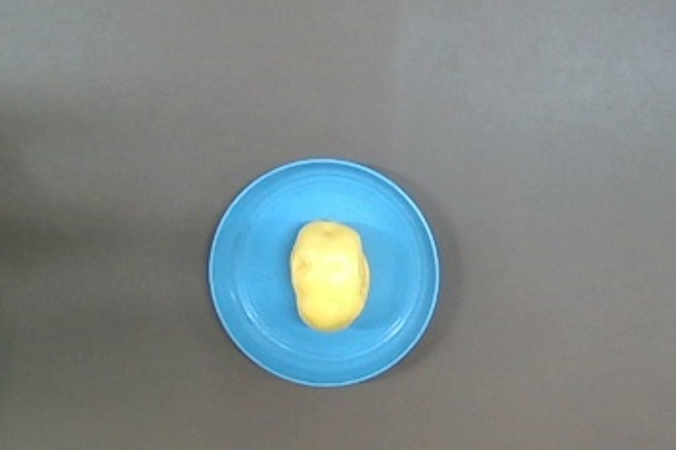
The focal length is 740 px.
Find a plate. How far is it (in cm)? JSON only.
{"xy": [349, 194], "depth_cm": 64.6}
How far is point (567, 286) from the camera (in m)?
0.66
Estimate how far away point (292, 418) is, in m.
0.67
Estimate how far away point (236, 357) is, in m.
0.67
